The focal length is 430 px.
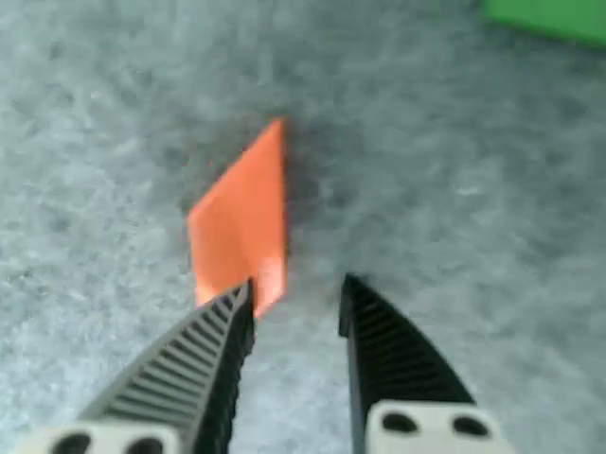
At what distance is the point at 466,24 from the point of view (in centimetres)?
10.1

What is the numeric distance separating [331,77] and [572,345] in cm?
10.5

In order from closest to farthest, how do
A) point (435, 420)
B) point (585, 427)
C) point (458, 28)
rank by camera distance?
1. point (435, 420)
2. point (458, 28)
3. point (585, 427)

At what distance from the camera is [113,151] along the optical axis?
4.63 inches

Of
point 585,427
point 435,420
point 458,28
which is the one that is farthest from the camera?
point 585,427

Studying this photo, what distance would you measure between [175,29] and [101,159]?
0.133ft

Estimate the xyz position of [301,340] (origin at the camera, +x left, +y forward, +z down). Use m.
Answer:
(0.000, 0.134, 0.036)

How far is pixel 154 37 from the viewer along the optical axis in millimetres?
107

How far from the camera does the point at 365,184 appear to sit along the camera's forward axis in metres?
0.116

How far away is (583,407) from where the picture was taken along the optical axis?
134 millimetres

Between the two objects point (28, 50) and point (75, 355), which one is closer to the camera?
point (28, 50)

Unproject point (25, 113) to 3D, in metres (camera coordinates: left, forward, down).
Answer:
(0.074, 0.115, -0.031)

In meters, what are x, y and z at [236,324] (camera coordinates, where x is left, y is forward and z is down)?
(0.016, 0.106, 0.024)

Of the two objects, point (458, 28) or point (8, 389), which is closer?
point (458, 28)

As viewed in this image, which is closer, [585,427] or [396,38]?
[396,38]

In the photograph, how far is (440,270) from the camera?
12.2 cm

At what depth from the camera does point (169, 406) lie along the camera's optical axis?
0.080 m

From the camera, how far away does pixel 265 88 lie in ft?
0.359

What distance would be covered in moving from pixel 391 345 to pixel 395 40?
0.072 m

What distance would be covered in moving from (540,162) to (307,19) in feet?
0.227

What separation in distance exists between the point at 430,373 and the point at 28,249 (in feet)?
0.393

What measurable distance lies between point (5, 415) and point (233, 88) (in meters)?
0.149

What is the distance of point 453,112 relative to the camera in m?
0.108
